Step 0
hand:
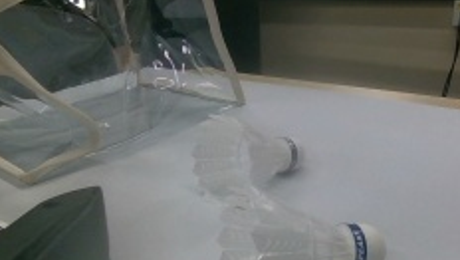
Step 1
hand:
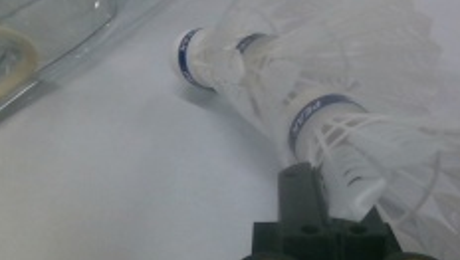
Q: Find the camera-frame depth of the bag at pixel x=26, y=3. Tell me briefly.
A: Depth: 0.334 m.
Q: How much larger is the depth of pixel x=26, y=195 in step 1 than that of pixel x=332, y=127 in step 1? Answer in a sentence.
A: Depth difference is 0.090 m.
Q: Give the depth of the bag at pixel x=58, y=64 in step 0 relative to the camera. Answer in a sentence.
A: That's 0.347 m.
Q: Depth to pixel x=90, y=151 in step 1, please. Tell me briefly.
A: Roughly 0.201 m from the viewpoint.
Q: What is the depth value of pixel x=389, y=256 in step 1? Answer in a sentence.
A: I'd say 0.070 m.
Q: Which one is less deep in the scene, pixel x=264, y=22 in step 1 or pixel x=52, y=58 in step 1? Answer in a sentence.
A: Pixel x=264, y=22 in step 1 is the nearer one.
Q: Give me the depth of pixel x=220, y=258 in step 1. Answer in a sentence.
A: I'd say 0.141 m.
